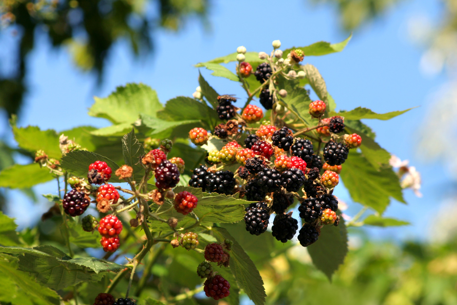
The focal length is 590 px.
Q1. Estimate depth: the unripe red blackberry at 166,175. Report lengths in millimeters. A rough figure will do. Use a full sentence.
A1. Looking through the camera, the unripe red blackberry at 166,175 is about 298 mm away.

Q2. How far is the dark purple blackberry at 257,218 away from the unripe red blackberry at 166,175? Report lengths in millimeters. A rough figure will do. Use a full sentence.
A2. From the dark purple blackberry at 257,218 to the unripe red blackberry at 166,175 it is 69 mm.

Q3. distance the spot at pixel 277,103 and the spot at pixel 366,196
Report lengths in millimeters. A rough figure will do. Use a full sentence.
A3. The actual distance between the spot at pixel 277,103 and the spot at pixel 366,196 is close to 143 mm.

